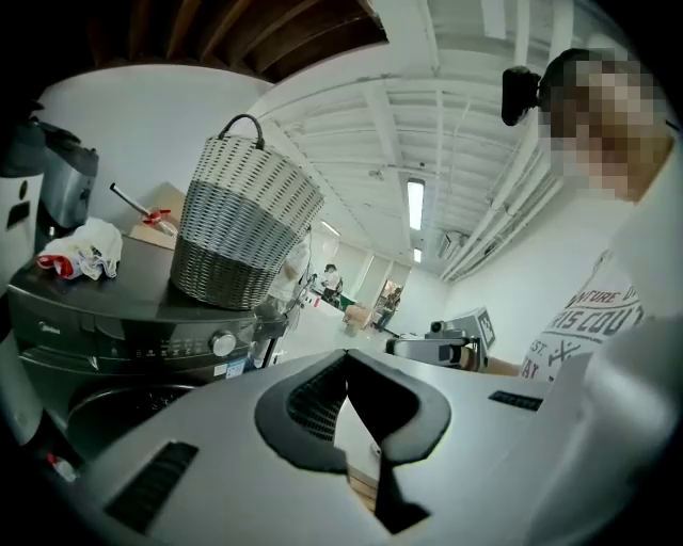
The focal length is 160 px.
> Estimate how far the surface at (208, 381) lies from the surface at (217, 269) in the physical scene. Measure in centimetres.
30.0cm
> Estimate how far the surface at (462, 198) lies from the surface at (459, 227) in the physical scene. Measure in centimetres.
75.9cm
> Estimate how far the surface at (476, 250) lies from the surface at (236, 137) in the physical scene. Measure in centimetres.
297.4cm
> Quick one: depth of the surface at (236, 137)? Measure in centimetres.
26.3cm
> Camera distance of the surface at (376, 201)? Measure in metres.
2.854m
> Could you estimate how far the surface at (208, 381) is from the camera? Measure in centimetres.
30.3cm
